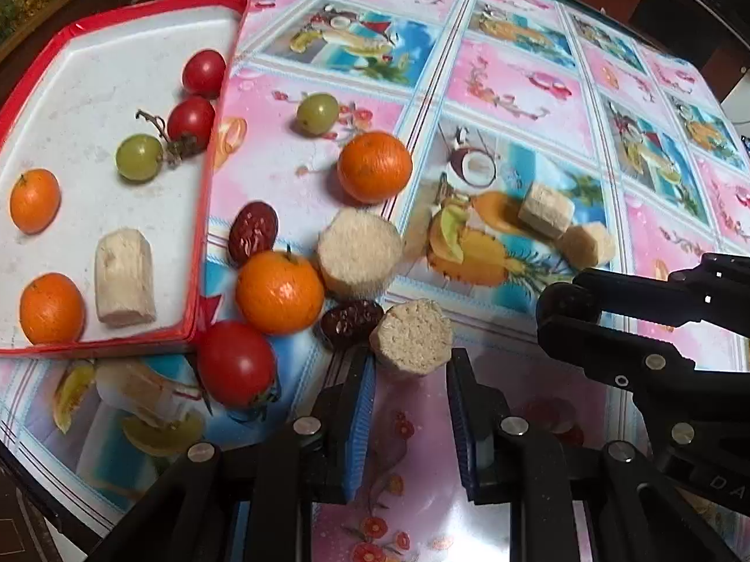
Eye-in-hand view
Which way, left or right, should the tomato at pixel <235, 363> be dragged across the image to reach the pale sugarcane chunk at pixel <413, 338>?
Right
Is the width of the pale sugarcane chunk at pixel <413, 338> greater than 2 inches? Return a boolean.
False
As the camera sees it, how much left or right, up or down, and forward or back does the green grape at pixel <317, 113> need to travel to get to the pale sugarcane chunk at pixel <413, 338>? In inches, please.
2.0 inches to the right, then 4.2 inches down, then 2.6 inches back
Suppose the green grape at pixel <317, 113> doesn't move. Would the tomato at pixel <235, 363> have to travel farther from the camera or closer to the camera to reach it?
Farther
in the photo, does the tomato at pixel <235, 363> have to go down or up to get to the green grape at pixel <317, 113>?
Up
